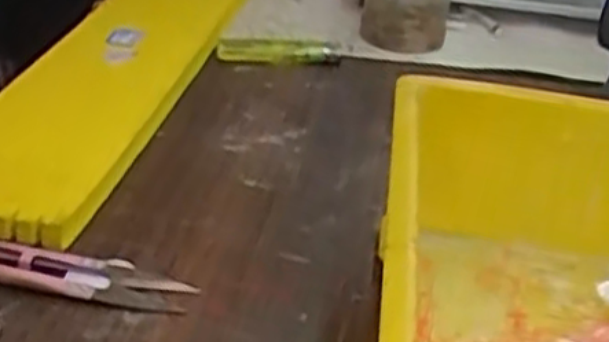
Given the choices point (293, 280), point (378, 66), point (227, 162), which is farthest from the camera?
point (378, 66)

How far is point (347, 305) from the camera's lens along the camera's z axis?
0.369m

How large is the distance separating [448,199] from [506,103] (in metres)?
0.060

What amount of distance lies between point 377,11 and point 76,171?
282 mm

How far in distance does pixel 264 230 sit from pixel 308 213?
0.96 inches

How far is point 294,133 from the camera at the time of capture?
1.593 feet

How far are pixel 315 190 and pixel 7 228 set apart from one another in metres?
0.146

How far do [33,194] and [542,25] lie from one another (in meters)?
0.420

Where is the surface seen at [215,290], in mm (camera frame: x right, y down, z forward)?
(-36, 48, 368)

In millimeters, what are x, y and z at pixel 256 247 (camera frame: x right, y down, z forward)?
(-21, 33, 401)

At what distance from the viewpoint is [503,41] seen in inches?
24.46

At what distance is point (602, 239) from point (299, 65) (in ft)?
0.734

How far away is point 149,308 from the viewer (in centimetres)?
35.7

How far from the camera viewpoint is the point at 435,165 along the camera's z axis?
16.24 inches

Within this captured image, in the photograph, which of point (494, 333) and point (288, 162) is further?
point (288, 162)

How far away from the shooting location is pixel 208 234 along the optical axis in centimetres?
40.1

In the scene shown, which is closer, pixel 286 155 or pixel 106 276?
pixel 106 276

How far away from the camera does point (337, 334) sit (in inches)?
13.86

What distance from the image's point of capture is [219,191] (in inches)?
17.13

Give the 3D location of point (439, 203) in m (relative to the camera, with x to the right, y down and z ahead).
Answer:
(0.063, 0.015, 0.434)

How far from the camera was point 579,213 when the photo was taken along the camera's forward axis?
0.391 meters

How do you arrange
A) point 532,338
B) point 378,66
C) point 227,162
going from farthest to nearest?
point 378,66
point 227,162
point 532,338

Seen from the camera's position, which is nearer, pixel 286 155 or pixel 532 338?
pixel 532 338
